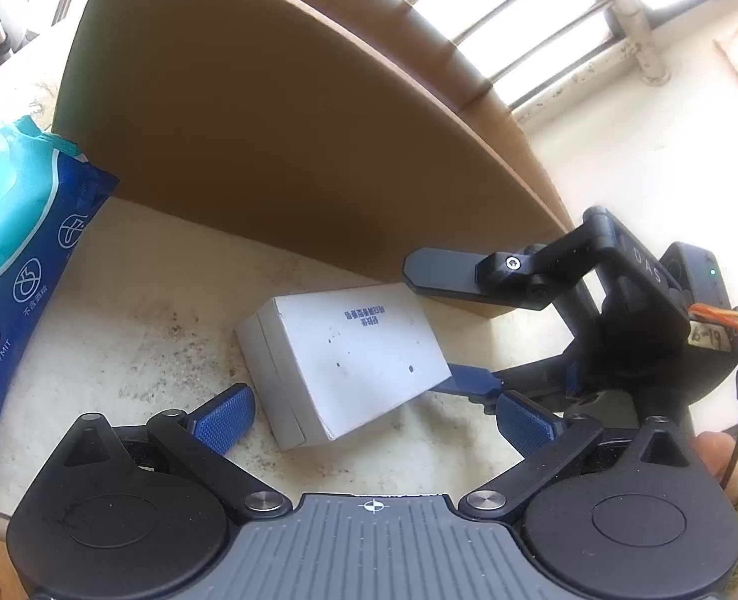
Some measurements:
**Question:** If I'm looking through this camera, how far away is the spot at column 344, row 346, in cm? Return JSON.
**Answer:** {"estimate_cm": 12.8}

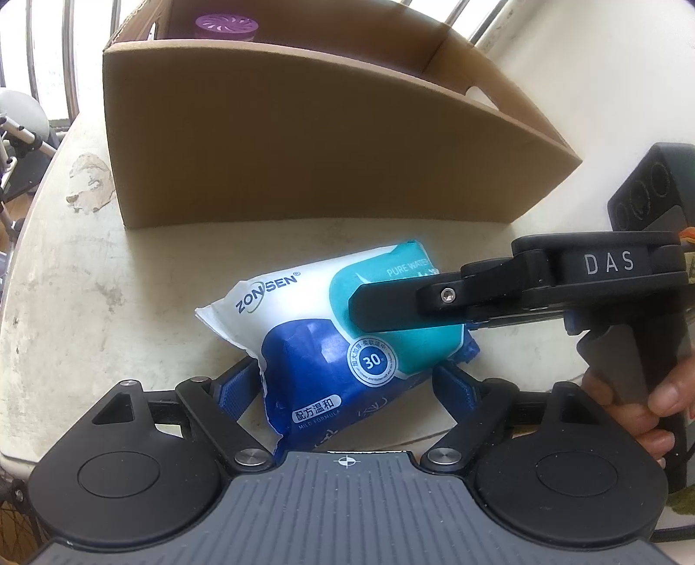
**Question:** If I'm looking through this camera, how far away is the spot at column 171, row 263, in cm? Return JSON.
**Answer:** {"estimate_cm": 16.8}

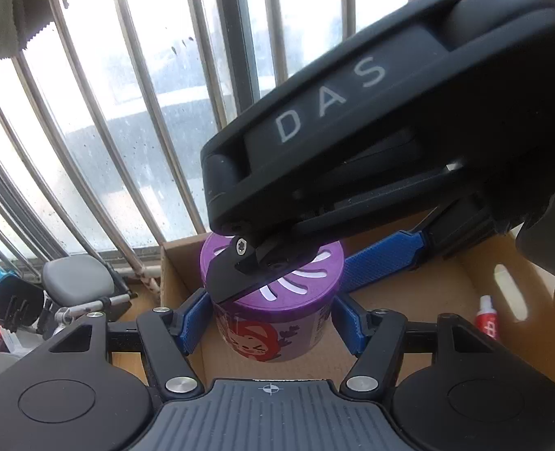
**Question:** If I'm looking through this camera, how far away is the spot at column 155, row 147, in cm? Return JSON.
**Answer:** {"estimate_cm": 58.0}

